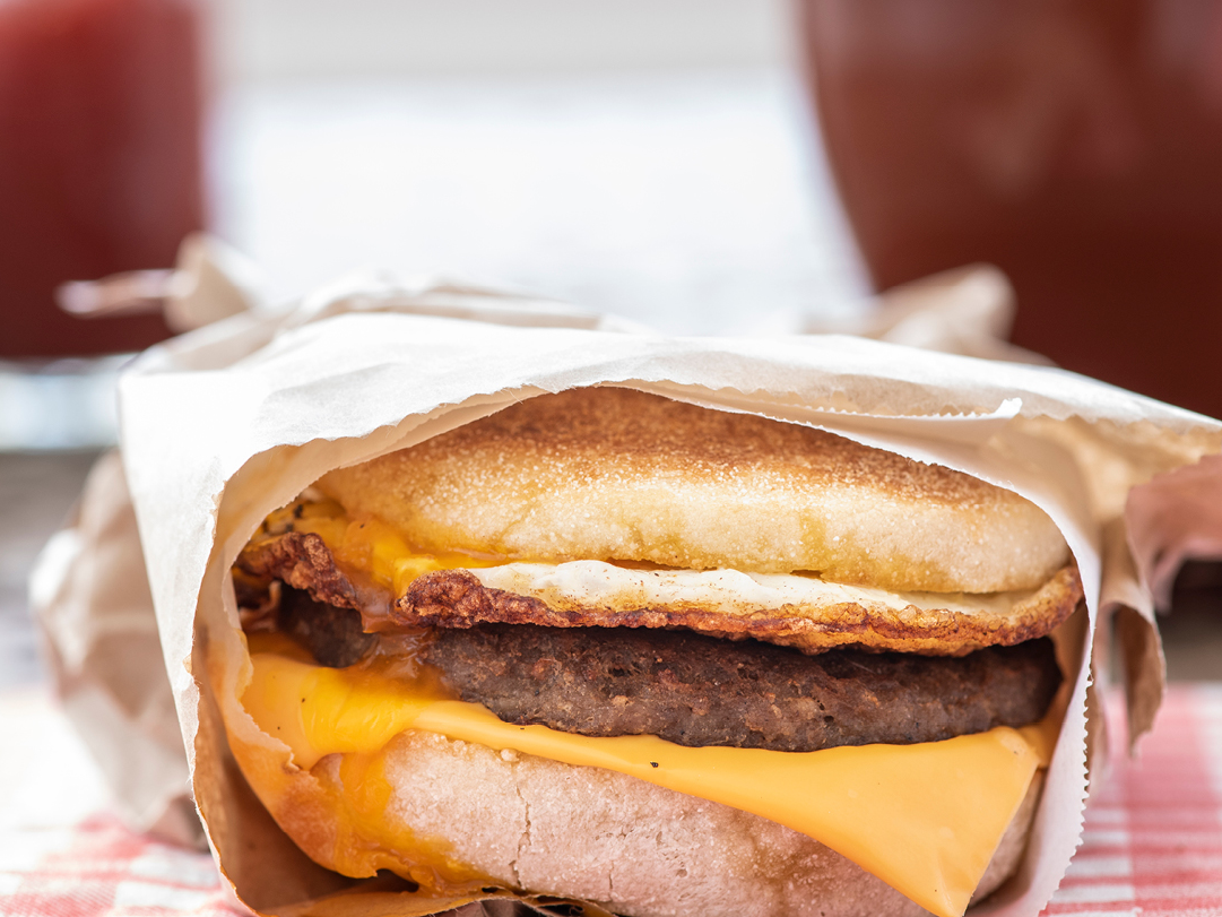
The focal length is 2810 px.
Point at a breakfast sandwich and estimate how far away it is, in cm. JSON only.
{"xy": [655, 672], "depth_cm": 33.0}
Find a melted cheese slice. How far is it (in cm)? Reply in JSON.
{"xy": [802, 793], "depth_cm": 32.5}
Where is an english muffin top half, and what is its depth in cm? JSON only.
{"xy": [703, 496], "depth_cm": 32.6}
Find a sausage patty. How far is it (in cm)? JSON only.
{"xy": [736, 686], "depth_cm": 33.1}
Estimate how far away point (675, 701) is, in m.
0.328
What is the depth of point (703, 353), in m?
0.334
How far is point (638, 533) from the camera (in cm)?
32.6
